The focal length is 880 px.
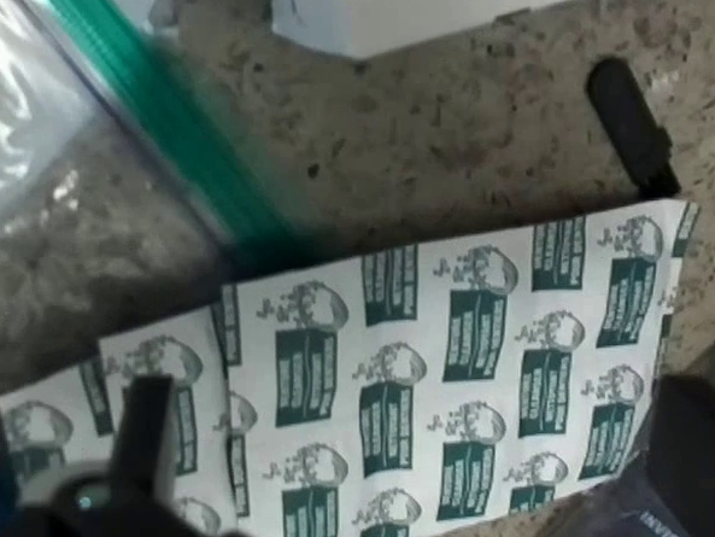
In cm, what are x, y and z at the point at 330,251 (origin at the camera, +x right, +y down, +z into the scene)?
(-0.7, -0.4, 22.4)

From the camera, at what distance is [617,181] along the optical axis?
10.00 inches

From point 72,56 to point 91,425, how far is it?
8.4cm

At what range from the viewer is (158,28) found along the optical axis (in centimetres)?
18.7

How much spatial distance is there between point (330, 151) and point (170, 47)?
0.152 ft

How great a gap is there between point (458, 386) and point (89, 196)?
0.11m

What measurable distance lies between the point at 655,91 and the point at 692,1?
0.076ft

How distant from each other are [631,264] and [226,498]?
0.414 ft

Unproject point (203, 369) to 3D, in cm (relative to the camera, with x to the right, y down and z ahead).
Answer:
(-3.7, 2.4, 20.8)

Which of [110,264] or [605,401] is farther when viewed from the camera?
[605,401]

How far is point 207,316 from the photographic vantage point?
204mm

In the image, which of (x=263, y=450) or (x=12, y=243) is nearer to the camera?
(x=12, y=243)

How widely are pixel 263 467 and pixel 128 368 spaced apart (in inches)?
1.76

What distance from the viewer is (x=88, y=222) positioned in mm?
195

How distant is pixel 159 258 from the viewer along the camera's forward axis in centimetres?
20.5

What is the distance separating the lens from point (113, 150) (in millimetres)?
192

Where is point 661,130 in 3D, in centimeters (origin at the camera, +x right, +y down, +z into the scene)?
(8.0, -3.6, 25.1)

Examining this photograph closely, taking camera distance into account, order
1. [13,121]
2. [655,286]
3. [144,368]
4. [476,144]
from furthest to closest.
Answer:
[655,286] > [476,144] > [144,368] > [13,121]

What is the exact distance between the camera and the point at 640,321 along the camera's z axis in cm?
26.5

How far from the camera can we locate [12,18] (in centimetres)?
17.4

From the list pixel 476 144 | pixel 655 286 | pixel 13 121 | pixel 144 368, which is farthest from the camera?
pixel 655 286

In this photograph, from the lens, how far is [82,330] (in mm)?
203

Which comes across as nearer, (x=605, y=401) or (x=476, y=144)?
(x=476, y=144)
